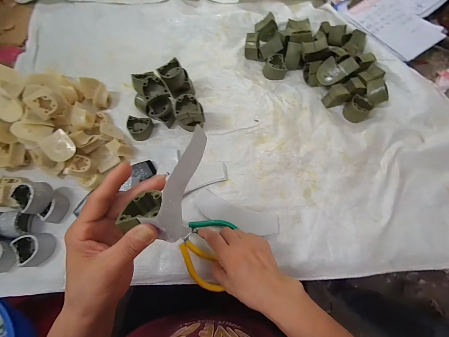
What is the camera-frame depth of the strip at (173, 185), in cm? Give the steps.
Edge pixels: (202, 128), (142, 223)
Actual size across the view ≈ 12.4 cm
Size in the image = sqrt((202 - 142)^2 + (223 - 128)^2) = 112 px
Focal length ≈ 220 px
Distance = focal length * actual size / size in the image = 220 * 12.4 / 112 = 24.4 cm
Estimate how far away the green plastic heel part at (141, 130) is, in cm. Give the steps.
Edge pixels: (126, 125), (154, 125)
Actual size across the view ≈ 5.6 cm
Size in the image = 154 - 126 = 28 px
Distance = focal length * actual size / size in the image = 220 * 5.6 / 28 = 44.0 cm
